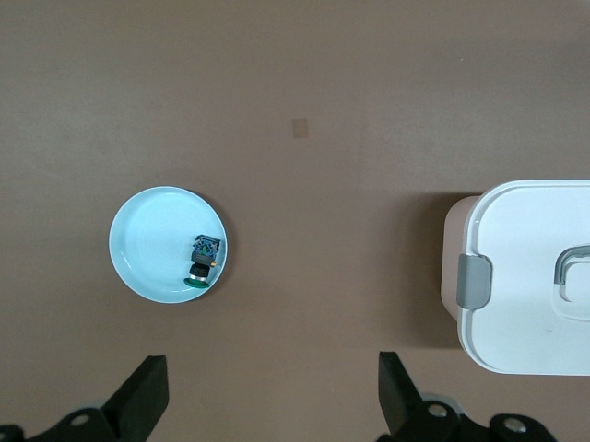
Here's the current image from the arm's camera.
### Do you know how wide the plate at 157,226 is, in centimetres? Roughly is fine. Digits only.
19

